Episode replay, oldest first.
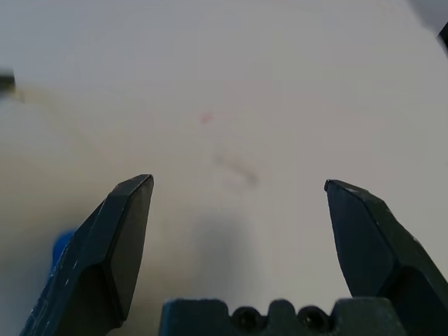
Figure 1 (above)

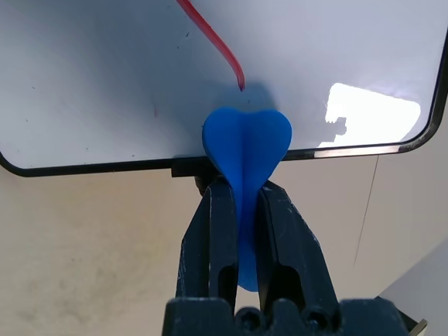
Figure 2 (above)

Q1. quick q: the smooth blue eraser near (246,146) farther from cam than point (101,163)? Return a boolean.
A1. False

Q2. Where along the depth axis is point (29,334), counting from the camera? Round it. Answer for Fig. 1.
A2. About 6 cm

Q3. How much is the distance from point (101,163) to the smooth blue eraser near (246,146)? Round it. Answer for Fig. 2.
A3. About 8 cm

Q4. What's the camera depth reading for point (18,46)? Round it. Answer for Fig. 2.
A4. About 12 cm

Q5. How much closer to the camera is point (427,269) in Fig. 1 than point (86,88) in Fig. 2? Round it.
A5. 6 cm

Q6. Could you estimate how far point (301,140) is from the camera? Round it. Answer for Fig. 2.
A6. About 14 cm

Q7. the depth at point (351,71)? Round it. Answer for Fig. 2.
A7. About 13 cm

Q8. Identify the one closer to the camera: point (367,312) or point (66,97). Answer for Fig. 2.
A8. Point (367,312)

